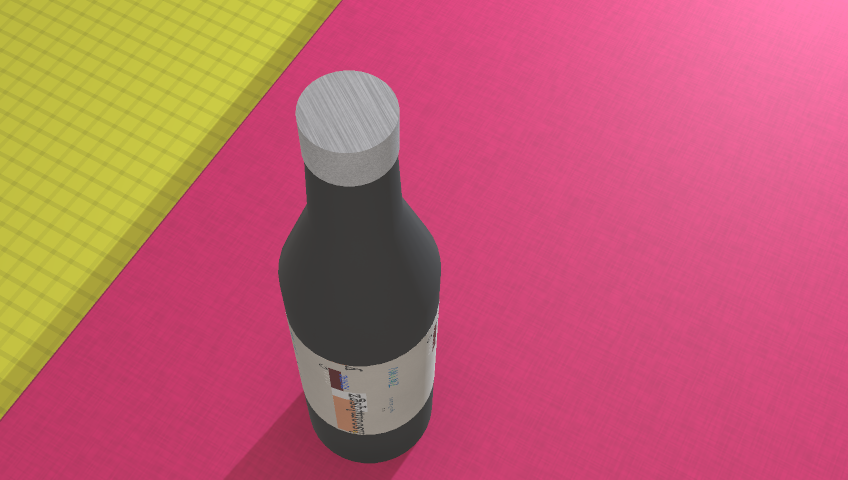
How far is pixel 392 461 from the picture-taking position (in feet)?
1.561

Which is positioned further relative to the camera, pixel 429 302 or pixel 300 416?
pixel 300 416

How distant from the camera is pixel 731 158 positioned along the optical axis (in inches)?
22.35

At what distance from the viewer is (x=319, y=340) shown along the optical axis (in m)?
0.364

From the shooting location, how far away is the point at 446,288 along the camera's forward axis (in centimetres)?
52.3

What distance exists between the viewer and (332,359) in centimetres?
37.5

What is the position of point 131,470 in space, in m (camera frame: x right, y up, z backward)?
(-0.137, -0.108, -0.471)

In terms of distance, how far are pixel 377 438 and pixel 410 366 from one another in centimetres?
6.8

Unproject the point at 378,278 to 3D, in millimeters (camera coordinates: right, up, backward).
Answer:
(-15, -13, -339)

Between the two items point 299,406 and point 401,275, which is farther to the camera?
point 299,406

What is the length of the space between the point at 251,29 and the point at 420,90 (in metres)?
1.062

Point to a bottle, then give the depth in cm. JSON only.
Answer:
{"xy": [360, 275], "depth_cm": 33.6}

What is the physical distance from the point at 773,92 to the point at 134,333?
385 mm

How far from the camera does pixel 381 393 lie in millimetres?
401

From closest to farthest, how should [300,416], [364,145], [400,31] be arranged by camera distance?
[364,145] < [300,416] < [400,31]

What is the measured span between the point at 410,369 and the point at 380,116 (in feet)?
0.448

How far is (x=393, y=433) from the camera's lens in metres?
0.447

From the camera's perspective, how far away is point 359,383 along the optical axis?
0.390 m
